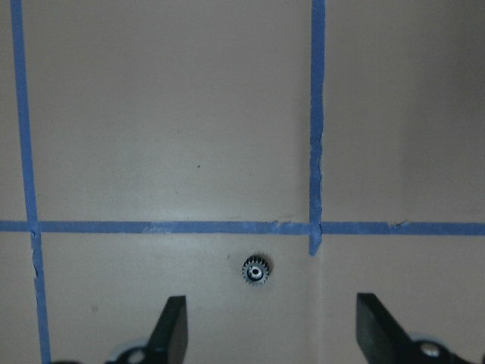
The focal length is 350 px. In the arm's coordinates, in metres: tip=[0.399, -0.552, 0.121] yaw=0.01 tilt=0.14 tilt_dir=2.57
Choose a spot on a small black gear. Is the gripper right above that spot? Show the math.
Small black gear: at (255, 267)
Where the gripper would land: (278, 247)
Gap right in the picture ≈ -0.018 m
Gap up in the picture ≈ -0.014 m
Picture right, in the arm's axes = (cos(yaw), sin(yaw)) = (cos(0.01), sin(0.01)) = (1.000, 0.010)
Picture up, in the arm's axes = (-sin(yaw), cos(yaw)) = (-0.010, 1.000)
Move = gap right × picture right + gap up × picture up = -0.018 × (1.000, 0.010) + (-0.014) × (-0.010, 1.000) = (-0.018, -0.014) m
Goal = tip + move = (0.399, -0.552) + (-0.018, -0.014) = (0.381, -0.566) m
Distance to move = √((-0.018)² + (-0.014)²) = 0.023 m
Lined up (within 0.02 m)? 0.023 ≥ 0.02, so no
